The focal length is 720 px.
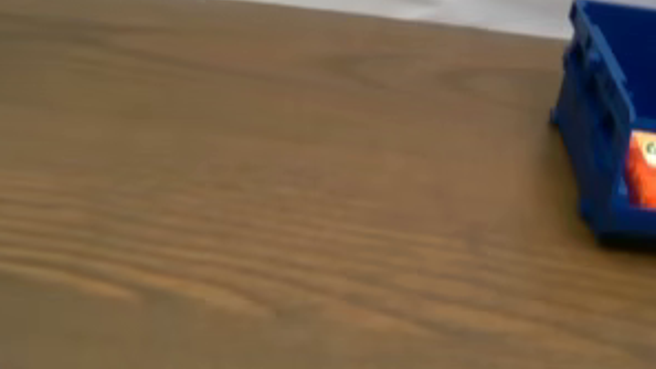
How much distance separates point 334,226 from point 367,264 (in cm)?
3.1

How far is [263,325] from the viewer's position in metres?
0.321

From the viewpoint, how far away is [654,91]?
1.583ft

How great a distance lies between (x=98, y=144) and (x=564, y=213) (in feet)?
0.889

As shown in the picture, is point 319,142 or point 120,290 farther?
point 319,142

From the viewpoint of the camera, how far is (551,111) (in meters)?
0.496

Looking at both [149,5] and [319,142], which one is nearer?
[319,142]

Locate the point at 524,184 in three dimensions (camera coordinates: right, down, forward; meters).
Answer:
(0.116, -0.001, 0.424)

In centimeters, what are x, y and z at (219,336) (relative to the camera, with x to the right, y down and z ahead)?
(-4.7, 6.5, 31.3)

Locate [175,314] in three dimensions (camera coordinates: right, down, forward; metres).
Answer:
(-0.067, 0.057, 0.321)

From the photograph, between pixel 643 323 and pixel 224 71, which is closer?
pixel 643 323

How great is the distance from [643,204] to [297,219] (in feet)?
0.605

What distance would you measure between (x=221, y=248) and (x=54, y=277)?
7.9 cm

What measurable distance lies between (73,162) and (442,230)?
0.683 ft

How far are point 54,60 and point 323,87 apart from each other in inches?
7.40

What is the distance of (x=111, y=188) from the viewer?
1.272 ft

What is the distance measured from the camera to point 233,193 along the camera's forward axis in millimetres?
394

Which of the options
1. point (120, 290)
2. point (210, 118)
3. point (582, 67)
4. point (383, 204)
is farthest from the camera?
point (210, 118)

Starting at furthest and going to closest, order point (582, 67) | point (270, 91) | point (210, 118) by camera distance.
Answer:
point (270, 91) → point (210, 118) → point (582, 67)

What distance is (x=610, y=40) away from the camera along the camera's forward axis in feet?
1.535

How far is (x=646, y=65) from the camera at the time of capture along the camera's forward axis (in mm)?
474

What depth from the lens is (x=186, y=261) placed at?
0.347m

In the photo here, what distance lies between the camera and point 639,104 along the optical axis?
490 millimetres
